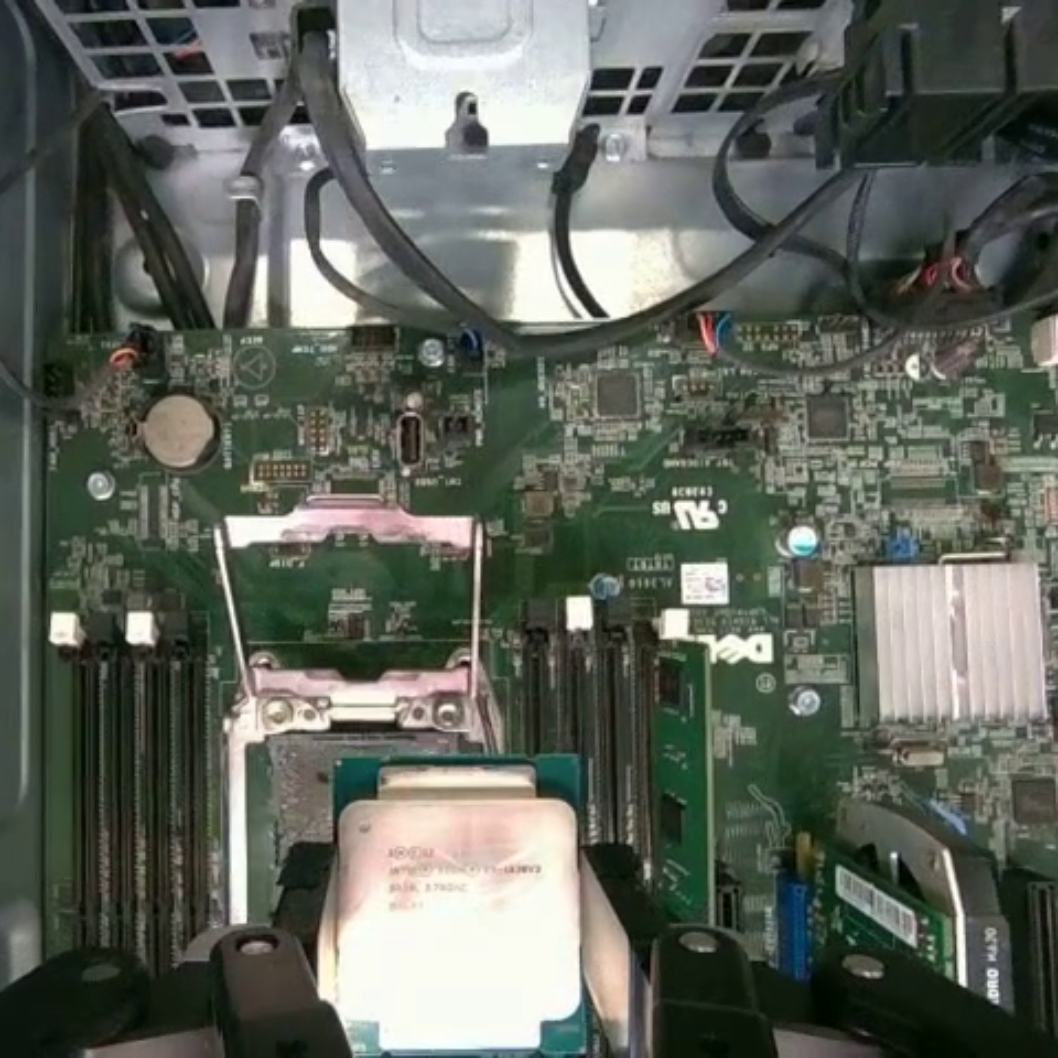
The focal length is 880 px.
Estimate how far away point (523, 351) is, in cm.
23.0
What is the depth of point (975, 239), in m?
0.227
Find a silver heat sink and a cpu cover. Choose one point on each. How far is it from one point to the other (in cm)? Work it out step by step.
Silver heat sink: pixel (946, 640), depth ~ 22.6 cm
Cpu cover: pixel (349, 534), depth ~ 24.5 cm
Gap in the image plane ~ 15.9 cm
Depth gap = 24.5 - 22.6 = 1.9 cm
Distance = sqrt(gap in the image plane**2 + depth gap**2) = sqrt(15.9**2 + 1.9**2) = 16.0 cm
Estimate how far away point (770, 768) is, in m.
0.237
